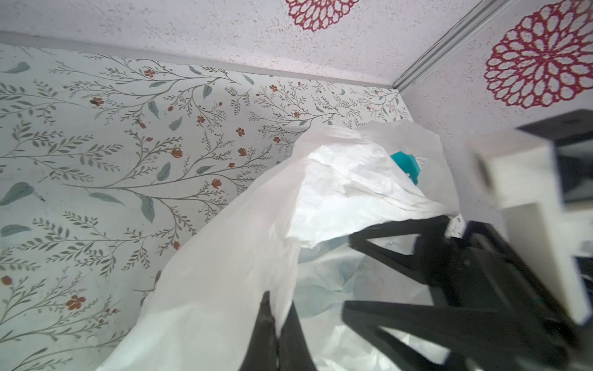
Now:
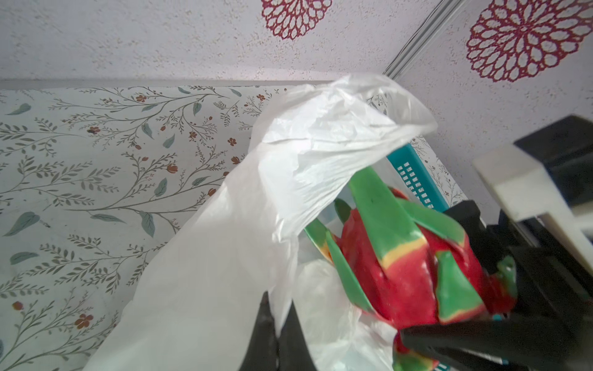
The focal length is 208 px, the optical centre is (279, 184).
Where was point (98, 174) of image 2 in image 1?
[99, 150]
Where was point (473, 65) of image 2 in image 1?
[490, 85]
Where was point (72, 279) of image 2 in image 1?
[66, 258]
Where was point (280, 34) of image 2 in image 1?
[301, 24]
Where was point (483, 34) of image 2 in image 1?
[504, 55]
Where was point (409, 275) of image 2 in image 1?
moved
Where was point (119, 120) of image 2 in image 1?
[125, 94]
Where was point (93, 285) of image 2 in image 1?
[87, 267]
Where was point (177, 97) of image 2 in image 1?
[187, 76]
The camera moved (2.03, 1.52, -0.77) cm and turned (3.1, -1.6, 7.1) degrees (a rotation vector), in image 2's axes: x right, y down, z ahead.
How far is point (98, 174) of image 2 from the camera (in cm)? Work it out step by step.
Match in image 1: (99, 150)
Lens distortion: small
With the camera's turn undone = (99, 150) rotated by (-3.1, 1.6, -7.1) degrees = (108, 184)
Disparity in x = 108 - 98 = 10 px
Pixels from centre = 108 - 279 = -171 px
Depth = (focal length · move right - pixels from centre · move ahead) / disparity = (208 · 2.03 - (-171) · (-0.77)) / 10 = (422.24 - 131.67) / 10 = 290.57 / 10 = 29.1 cm
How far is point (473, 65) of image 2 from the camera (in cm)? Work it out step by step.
Match in image 1: (490, 85)
Lens distortion: small, but non-square pixels can throw off triangulation
Estimated depth ≈ 56.8 cm
